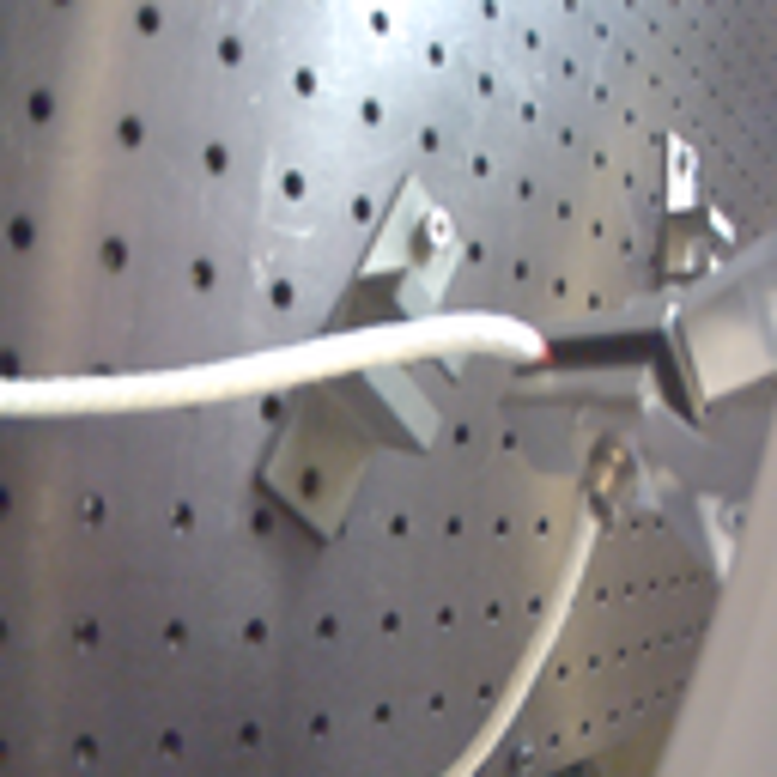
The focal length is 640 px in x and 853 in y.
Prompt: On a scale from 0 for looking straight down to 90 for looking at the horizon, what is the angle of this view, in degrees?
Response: 37

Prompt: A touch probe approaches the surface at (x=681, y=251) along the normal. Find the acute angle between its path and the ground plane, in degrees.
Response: 80

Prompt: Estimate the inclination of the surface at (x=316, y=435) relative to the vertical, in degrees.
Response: 88

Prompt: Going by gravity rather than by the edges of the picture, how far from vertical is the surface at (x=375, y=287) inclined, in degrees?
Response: 4

